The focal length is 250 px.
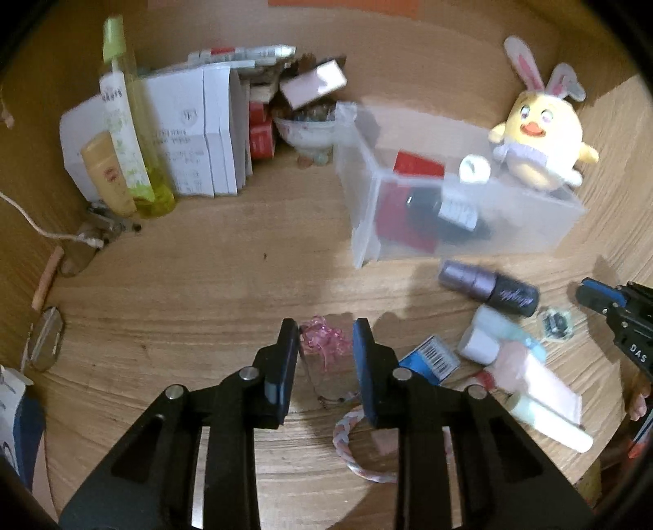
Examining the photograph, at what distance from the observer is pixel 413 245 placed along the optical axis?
18.2 centimetres

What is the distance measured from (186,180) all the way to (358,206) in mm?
182

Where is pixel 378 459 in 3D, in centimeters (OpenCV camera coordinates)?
(2.8, 10.3, 10.1)

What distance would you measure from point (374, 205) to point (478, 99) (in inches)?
15.25

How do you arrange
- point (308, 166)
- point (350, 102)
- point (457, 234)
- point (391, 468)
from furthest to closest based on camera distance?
point (350, 102) → point (308, 166) → point (457, 234) → point (391, 468)

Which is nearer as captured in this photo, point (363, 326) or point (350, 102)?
point (363, 326)

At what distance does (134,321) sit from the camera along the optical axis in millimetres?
145

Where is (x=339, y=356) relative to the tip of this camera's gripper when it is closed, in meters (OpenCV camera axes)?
(0.008, 0.019, 0.010)

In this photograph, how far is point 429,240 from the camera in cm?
17.8

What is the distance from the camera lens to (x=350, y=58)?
265 millimetres

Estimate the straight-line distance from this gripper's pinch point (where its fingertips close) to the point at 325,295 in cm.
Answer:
4.2

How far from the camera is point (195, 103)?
16.2cm

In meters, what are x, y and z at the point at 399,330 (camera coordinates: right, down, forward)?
(0.047, 0.043, 0.155)

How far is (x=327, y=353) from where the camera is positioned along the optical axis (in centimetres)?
13.9

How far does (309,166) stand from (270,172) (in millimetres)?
46

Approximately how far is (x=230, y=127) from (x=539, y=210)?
0.912 feet

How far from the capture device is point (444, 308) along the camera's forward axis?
165mm

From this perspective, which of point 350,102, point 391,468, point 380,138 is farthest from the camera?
point 350,102

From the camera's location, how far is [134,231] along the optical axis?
0.204 metres

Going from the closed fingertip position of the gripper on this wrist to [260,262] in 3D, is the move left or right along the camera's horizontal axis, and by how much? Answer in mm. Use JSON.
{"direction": "left", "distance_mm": 50}

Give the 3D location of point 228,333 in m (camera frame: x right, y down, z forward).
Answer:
(-0.062, 0.044, 0.147)

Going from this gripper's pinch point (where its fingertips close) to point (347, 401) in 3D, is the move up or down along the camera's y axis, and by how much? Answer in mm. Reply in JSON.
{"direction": "down", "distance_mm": 41}

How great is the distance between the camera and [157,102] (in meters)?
0.154

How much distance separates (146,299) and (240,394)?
5.83 inches

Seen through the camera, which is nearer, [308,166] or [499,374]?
[499,374]

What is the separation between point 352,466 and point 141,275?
20.8cm
